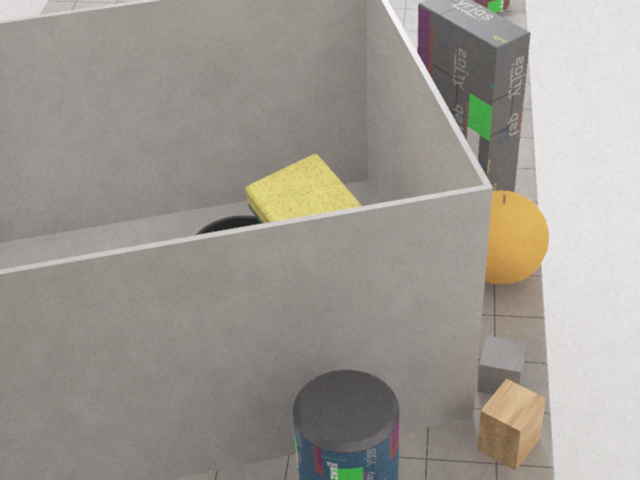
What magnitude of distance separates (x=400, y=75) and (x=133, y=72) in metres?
0.227

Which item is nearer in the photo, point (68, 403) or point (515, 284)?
point (68, 403)

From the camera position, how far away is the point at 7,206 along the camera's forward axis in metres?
0.951

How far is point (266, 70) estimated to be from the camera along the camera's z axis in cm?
92.0

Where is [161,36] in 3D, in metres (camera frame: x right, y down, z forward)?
(-0.129, -0.166, 0.877)

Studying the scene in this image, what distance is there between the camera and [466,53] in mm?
880

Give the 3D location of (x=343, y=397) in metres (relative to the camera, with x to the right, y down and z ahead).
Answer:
(0.015, 0.098, 0.668)

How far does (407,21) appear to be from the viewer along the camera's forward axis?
4.093 ft

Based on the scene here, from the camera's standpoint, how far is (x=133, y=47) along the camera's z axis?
0.878 meters

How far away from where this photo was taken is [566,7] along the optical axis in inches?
115.11

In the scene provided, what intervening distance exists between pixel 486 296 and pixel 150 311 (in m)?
0.341

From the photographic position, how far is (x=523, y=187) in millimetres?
1010

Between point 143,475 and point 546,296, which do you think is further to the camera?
point 546,296

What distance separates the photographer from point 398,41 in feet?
2.670

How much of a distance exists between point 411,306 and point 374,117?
0.277 metres

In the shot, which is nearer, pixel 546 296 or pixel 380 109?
pixel 380 109

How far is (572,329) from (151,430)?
4.654ft
